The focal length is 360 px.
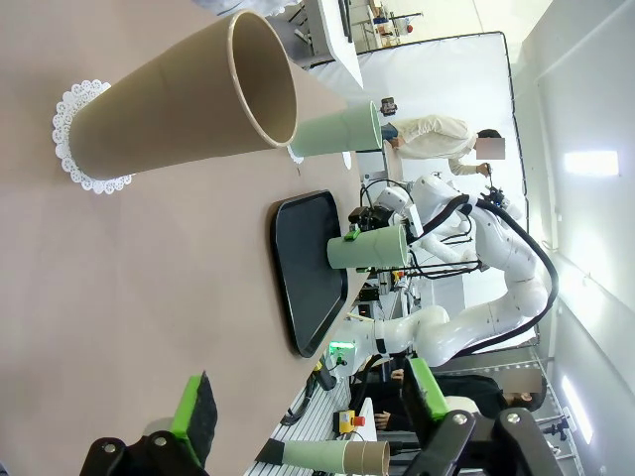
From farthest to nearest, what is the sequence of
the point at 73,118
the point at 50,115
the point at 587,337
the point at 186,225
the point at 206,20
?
the point at 587,337 > the point at 206,20 > the point at 186,225 > the point at 73,118 > the point at 50,115

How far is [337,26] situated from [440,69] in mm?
2357

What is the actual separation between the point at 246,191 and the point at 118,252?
237mm

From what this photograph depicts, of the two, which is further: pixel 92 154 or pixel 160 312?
pixel 160 312

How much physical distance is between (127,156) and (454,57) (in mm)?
3780

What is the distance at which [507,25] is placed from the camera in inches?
138.40

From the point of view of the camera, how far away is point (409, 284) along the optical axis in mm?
2875

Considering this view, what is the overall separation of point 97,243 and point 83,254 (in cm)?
1.7

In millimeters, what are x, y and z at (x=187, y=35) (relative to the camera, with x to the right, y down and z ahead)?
(-150, -251, 363)

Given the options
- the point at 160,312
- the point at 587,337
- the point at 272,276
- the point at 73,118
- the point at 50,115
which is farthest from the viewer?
the point at 587,337

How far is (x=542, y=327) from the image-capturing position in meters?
3.592

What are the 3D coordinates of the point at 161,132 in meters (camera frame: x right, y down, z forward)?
(-0.088, -0.065, 0.190)

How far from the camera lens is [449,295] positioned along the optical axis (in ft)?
8.611

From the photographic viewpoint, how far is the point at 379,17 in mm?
3501

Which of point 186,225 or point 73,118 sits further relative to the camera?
point 186,225

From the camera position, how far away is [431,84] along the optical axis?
126.97 inches

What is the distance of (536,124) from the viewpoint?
131.85 inches

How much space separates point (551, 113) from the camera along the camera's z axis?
120.18 inches

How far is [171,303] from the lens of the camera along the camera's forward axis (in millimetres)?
318

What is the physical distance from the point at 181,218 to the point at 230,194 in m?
0.104

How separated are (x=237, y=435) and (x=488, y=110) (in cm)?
367.8

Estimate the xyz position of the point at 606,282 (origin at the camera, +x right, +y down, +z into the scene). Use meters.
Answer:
(2.424, 0.309, 2.243)

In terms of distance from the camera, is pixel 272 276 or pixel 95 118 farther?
pixel 272 276
